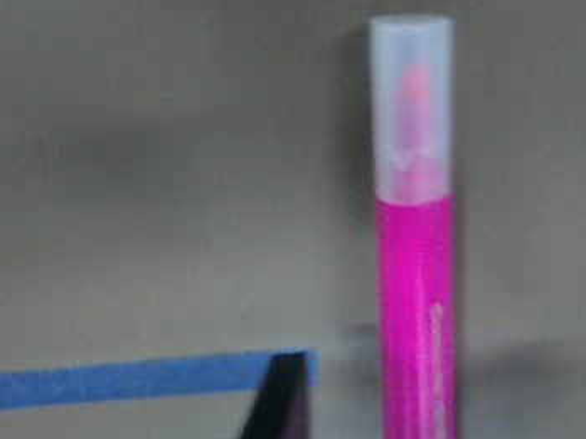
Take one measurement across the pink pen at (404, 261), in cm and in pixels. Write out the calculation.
True size ≈ 1.5 cm
Edges: (379, 261), (450, 261)
Size in pixels = 450 − 379 = 71 px
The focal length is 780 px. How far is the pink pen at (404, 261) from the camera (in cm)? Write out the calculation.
Depth = focal length × true size / size in pixels = 780 × 1.5 / 71 = 16.5 cm
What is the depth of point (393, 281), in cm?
16.5
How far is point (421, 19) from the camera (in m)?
0.157
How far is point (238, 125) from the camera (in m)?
0.170
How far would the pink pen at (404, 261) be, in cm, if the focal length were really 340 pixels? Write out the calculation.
Depth = focal length × true size / size in pixels = 340 × 1.5 / 71 = 7.2 cm
